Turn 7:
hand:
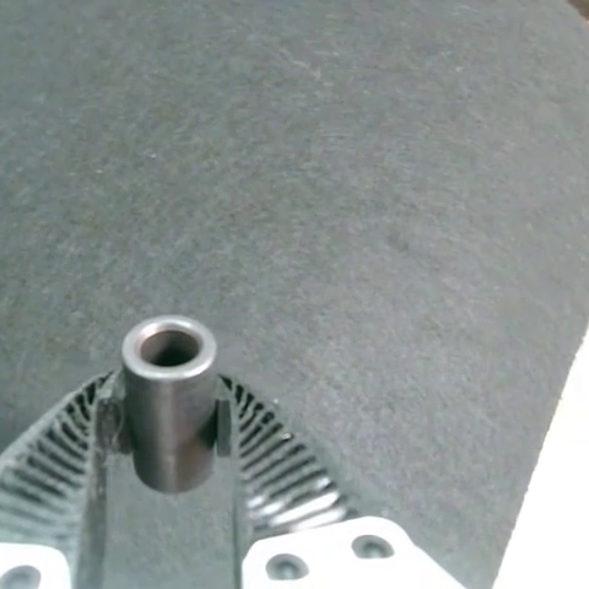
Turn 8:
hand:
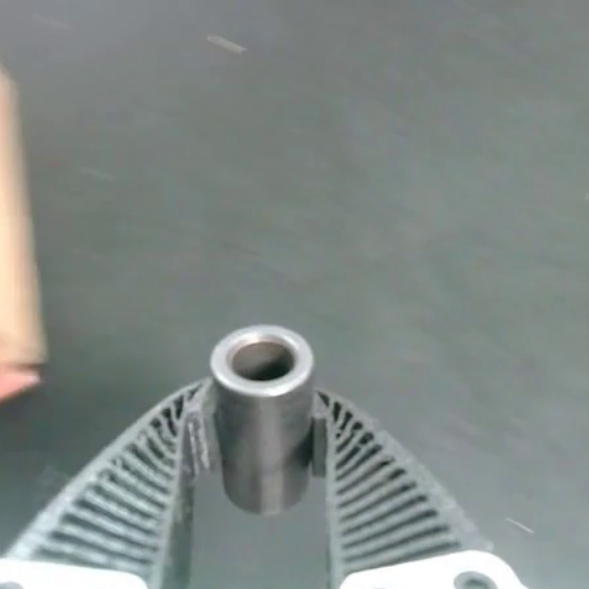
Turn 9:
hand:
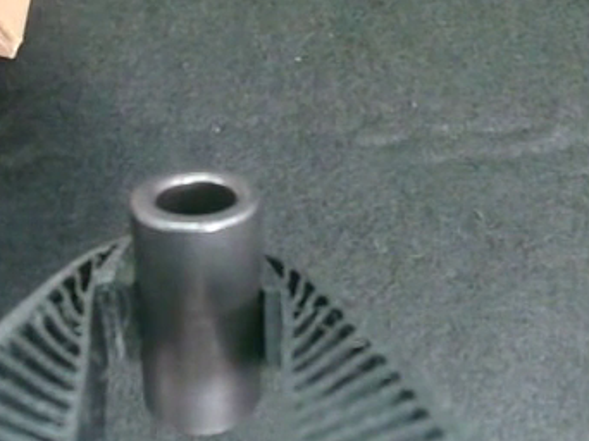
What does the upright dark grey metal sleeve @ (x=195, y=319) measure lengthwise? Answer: 4.2 cm
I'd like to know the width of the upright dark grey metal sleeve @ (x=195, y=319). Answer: 2.0 cm
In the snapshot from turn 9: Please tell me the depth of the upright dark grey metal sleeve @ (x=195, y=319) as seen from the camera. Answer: 11.3 cm
